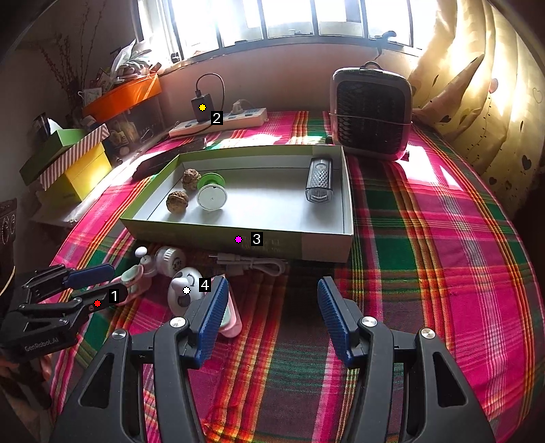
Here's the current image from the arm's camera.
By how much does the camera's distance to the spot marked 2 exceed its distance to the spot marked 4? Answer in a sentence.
The spot marked 2 is 0.287 metres farther back.
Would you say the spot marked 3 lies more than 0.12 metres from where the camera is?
Yes
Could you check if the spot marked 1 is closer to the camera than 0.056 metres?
No
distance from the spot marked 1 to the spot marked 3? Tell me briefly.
Roughly 0.130 metres in a straight line.
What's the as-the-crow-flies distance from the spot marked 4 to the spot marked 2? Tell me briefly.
About 0.457 metres apart.
